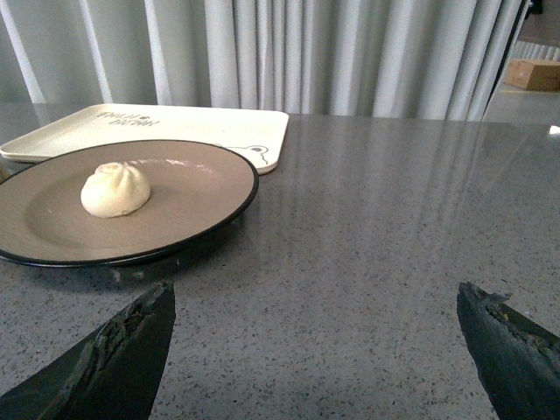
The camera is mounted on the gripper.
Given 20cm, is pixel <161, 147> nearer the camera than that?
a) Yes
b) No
b

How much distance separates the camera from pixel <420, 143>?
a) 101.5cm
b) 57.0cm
b

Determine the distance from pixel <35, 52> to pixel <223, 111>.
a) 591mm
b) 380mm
b

